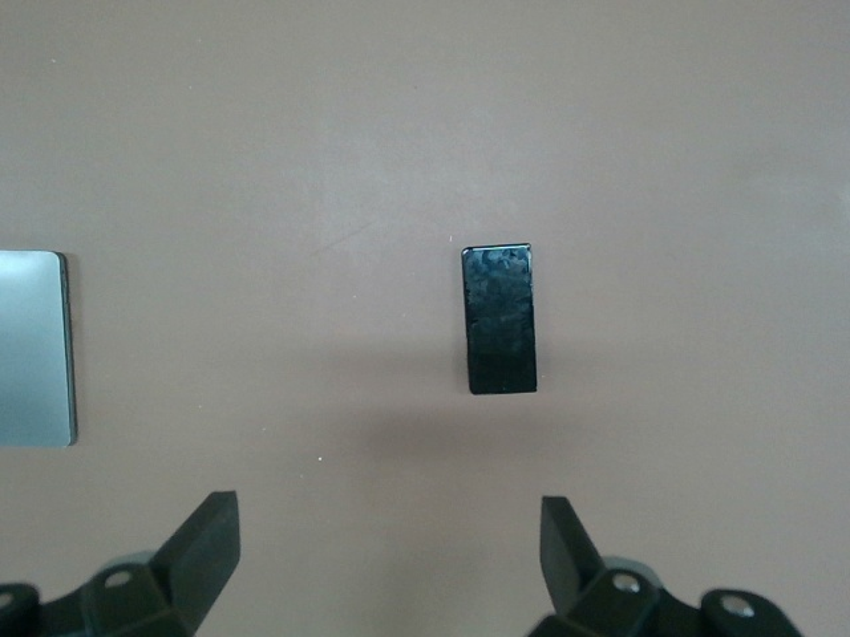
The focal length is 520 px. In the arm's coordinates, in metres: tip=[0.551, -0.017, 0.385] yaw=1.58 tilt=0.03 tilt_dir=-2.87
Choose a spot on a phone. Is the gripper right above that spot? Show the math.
Phone: at (497, 271)
Going straight down, the gripper lands at: (417, 345)
Gap right in the image ≈ 0.084 m
Gap up in the image ≈ 0.077 m
Image right, in the arm's axes = (cos(yaw), sin(yaw)) = (cos(1.58), sin(1.58)) = (-0.009, 1.000)
Image up, in the arm's axes = (-sin(yaw), cos(yaw)) = (-1.000, -0.009)
Move = gap right * image right + gap up * image up = 0.084 * (-0.009, 1.000) + 0.077 * (-1.000, -0.009) = (-0.078, 0.083) m
Goal = tip + move = (0.551, -0.017) + (-0.078, 0.083) = (0.473, 0.066) m
Length of the move = sqrt((-0.078)^2 + 0.083^2) = 0.114 m
Lined up (within 0.02 m)? 0.114 >= 0.02, so no
